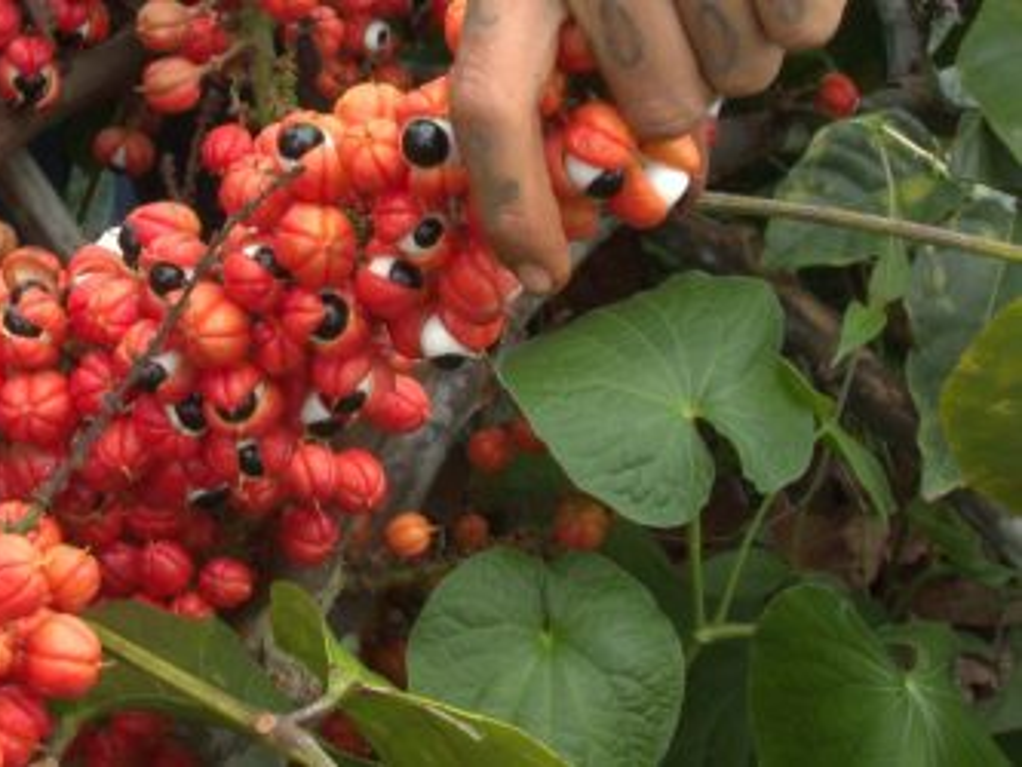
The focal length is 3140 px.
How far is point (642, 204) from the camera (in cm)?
68.4
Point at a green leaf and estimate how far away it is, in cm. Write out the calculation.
Pixel: (664, 394)
Edge pixels: (520, 406), (787, 388)
Span in pixels = sqrt((787 - 520)^2 + (406 - 388)^2) = 268 px
Physical span ≈ 7.2 cm
Distance = focal length * physical span / span in pixels = 3140 * 7.2 / 268 = 84.4 cm
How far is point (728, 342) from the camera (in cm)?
85.6
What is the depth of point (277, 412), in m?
0.723
